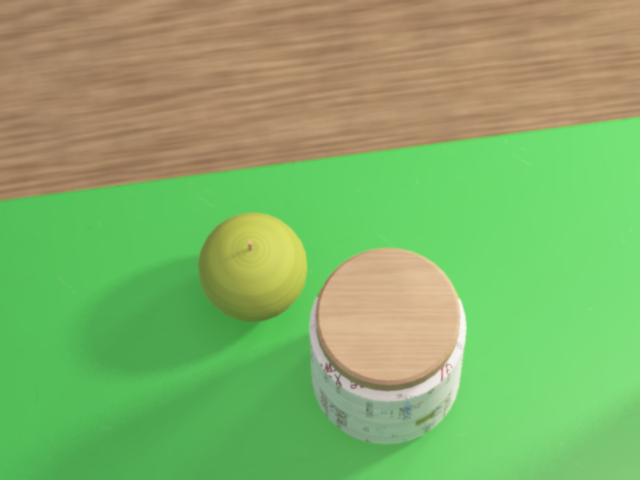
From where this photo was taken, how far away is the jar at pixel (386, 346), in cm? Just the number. 132
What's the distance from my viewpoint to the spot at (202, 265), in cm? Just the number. 140
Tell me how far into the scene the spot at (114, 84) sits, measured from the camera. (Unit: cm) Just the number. 250
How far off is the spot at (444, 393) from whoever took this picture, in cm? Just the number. 136
